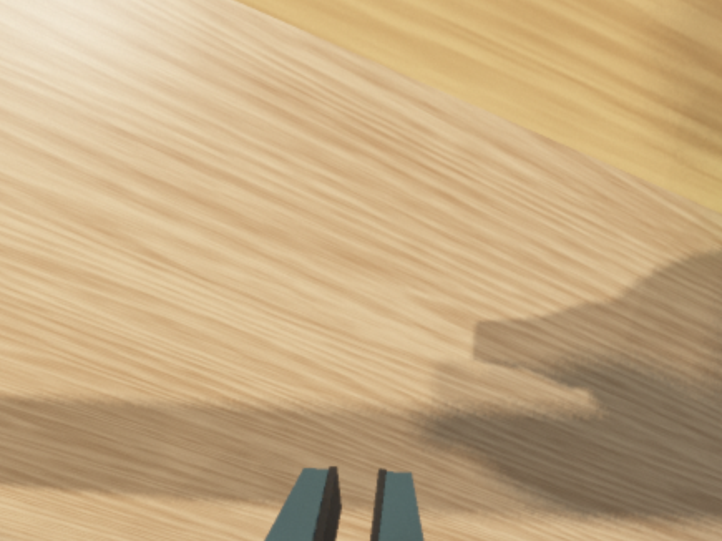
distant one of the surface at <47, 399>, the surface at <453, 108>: surface at <47, 399>
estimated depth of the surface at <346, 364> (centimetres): 19.1
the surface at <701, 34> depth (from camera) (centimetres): 11.8
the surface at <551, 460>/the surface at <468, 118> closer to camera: surface at <468, 118>
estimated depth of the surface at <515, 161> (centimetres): 14.2
